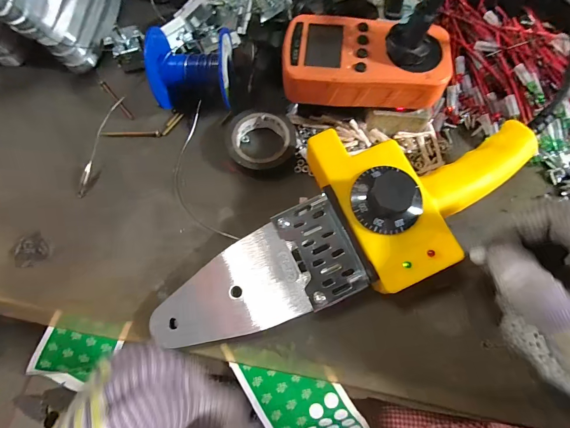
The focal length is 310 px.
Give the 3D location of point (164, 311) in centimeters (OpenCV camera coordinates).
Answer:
(-9.0, 7.3, 22.9)

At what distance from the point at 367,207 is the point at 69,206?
255mm

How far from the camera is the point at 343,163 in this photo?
0.732ft

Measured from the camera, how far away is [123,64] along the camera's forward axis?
312 millimetres

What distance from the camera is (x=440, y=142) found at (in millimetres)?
280

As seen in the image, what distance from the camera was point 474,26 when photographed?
284 mm

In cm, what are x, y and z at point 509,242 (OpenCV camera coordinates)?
(12.8, 1.6, 17.4)

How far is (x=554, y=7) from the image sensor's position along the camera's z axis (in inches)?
7.62

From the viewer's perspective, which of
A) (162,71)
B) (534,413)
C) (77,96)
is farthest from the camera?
(77,96)

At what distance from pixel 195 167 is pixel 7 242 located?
16.8 centimetres

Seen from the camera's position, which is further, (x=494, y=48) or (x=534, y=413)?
(x=494, y=48)

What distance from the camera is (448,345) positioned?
0.747 ft

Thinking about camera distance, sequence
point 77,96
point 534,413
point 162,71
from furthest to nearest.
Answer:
1. point 77,96
2. point 162,71
3. point 534,413

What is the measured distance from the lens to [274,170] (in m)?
0.278

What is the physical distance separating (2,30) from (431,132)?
1.375 ft

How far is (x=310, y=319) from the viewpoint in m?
0.236

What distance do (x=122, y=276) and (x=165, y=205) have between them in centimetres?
6.7

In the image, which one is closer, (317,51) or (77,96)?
(317,51)

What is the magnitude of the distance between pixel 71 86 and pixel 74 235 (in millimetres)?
173

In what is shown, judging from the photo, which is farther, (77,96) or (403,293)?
(77,96)

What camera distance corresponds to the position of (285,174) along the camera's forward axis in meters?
0.278

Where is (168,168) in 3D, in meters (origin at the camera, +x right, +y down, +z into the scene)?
(-0.106, -0.042, 0.280)

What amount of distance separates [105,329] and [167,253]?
7.4 cm
